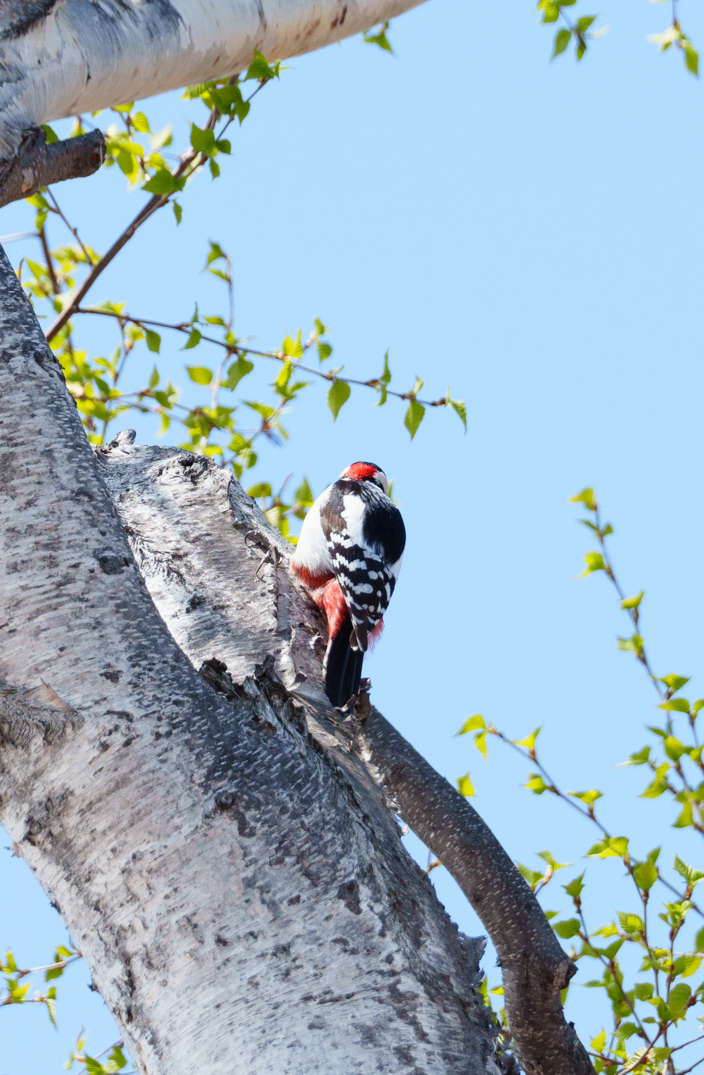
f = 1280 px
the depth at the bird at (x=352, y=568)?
Roughly 1.063 m.
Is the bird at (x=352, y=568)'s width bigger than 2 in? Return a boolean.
True
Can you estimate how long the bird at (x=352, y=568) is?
It measures roughly 0.210 m.
